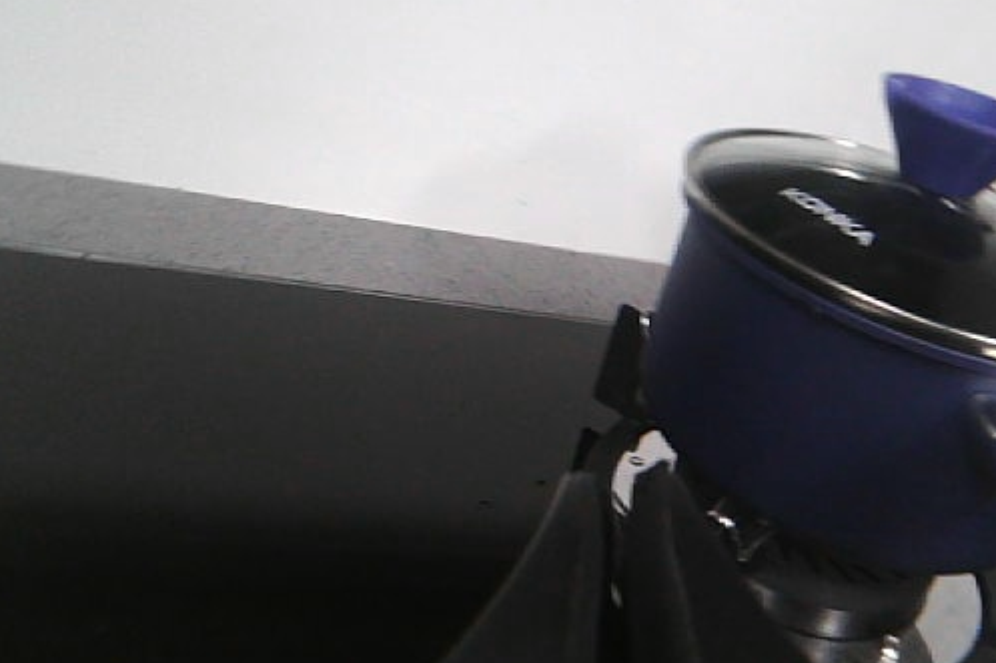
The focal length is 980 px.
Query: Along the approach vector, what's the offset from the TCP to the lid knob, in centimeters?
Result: Approximately 19.6 cm
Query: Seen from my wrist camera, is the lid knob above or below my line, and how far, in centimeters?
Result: Up 0.2 cm
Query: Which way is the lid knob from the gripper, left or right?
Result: Right
